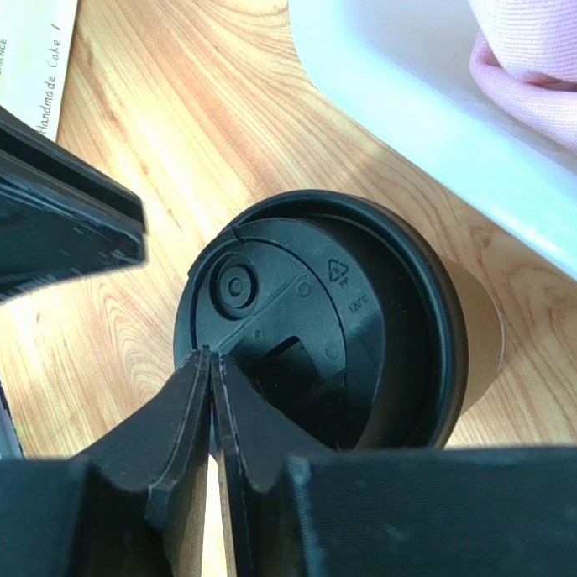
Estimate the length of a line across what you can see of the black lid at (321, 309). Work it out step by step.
Real span ~ 7.6 cm
Endpoints: (207, 247), (463, 386)
Span in pixels = sqrt((463 - 207)**2 + (386 - 247)**2) = 291 px
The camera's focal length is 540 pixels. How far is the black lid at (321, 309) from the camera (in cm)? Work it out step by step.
Depth = focal length * real span / span in pixels = 540 * 7.6 / 291 = 14.1 cm
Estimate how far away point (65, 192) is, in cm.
13.4
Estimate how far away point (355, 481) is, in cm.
3.3
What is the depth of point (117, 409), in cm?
35.9
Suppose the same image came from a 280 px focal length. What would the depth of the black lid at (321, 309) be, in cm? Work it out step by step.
Depth = focal length * real span / span in pixels = 280 * 7.6 / 291 = 7.3 cm
